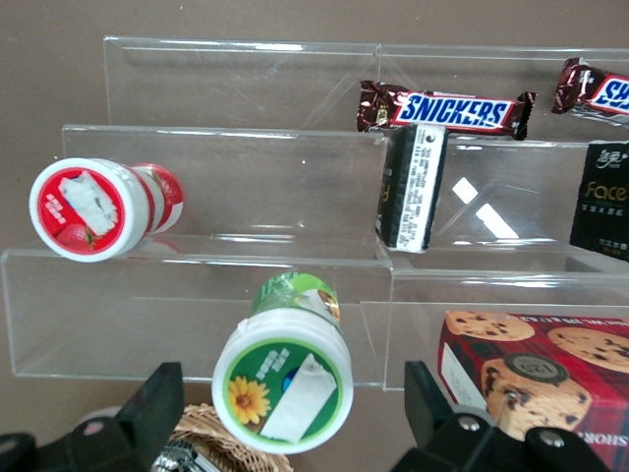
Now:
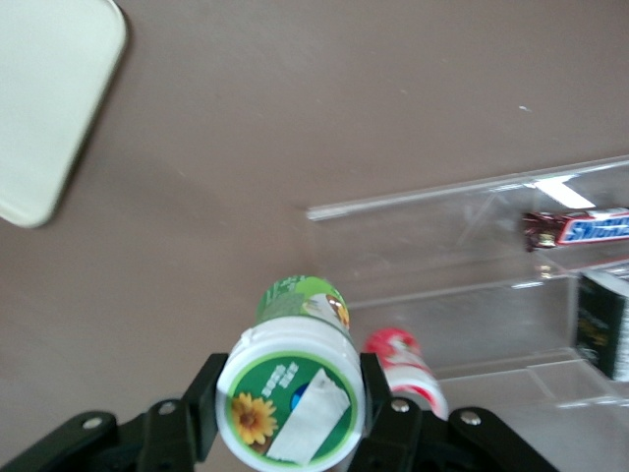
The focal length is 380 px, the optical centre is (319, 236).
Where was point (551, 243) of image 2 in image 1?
[388, 121]
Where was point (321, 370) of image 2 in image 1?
moved
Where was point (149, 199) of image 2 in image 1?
out of view
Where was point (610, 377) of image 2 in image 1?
[392, 242]
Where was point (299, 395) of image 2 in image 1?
moved
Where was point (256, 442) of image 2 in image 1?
moved
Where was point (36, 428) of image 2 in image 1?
out of view
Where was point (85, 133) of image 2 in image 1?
out of view
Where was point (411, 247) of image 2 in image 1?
[238, 116]
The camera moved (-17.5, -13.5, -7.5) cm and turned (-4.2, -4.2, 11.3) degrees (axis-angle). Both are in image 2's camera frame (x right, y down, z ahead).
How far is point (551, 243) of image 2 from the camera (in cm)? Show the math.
Same point in image 1: (388, 121)
Lens distortion: small
Without the rotation = (388, 121) rotated by (4.2, 4.2, -11.3) degrees = (391, 73)
Shift in y = 73 − 243 = -170 px
Pixels from centre = 73 − 236 = -163 px
Depth = (focal length × move down − pixels from centre × move ahead) ÷ shift = (380 × (-13.5) − (-163) × (-7.5)) ÷ (-170) = (-5130 − 1222.5) ÷ (-170) = -6352.5 ÷ (-170) = 37.4 cm
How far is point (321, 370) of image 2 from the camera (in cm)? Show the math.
Same point in image 1: it moved, so can't triangulate
Depth by eye ≈ 12.9 cm
